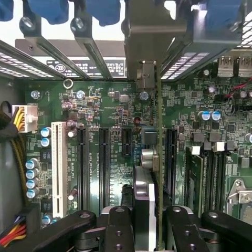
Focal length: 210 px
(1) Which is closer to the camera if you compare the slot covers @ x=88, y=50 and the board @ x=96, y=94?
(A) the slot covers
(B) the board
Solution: (A) the slot covers
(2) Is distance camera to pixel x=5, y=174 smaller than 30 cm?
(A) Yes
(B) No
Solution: (A) Yes
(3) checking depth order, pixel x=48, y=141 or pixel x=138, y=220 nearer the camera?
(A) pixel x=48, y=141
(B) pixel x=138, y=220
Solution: (B) pixel x=138, y=220
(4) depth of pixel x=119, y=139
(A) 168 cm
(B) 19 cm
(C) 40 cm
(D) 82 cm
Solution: (B) 19 cm
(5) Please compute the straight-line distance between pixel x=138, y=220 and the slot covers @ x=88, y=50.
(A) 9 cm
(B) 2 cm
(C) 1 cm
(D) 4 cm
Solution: (A) 9 cm
